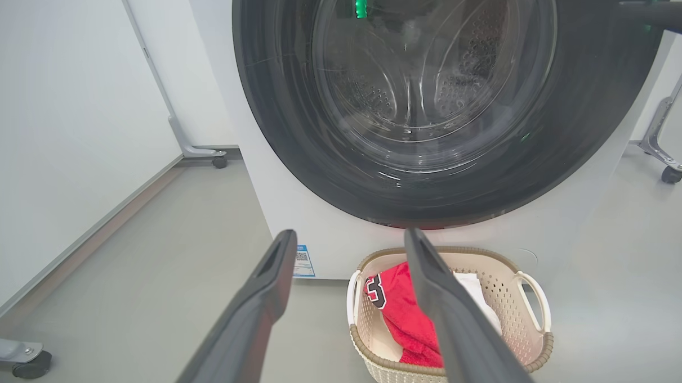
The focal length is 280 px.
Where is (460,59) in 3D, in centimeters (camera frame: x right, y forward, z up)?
(16.3, 37.4, 17.9)

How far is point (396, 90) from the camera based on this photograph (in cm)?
41.7

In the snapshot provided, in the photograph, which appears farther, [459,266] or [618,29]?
[459,266]

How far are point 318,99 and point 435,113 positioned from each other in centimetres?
17.8

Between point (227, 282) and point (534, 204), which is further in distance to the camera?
point (227, 282)

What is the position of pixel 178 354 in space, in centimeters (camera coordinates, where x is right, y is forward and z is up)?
(-27.9, 45.2, -27.9)

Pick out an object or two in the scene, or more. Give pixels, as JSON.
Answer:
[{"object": "glass", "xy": [413, 76]}]

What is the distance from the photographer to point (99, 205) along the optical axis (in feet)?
2.581

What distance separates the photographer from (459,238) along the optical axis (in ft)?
1.595

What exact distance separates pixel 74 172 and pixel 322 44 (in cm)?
79.4

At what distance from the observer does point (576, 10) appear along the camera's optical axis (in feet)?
0.971

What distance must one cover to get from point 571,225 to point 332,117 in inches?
16.73

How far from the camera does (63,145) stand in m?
0.707

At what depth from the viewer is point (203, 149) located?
110.3cm

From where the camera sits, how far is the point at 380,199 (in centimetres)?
43.2

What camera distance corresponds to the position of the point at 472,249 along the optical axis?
479mm

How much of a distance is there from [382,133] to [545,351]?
0.355 metres

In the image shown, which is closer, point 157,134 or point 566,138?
point 566,138
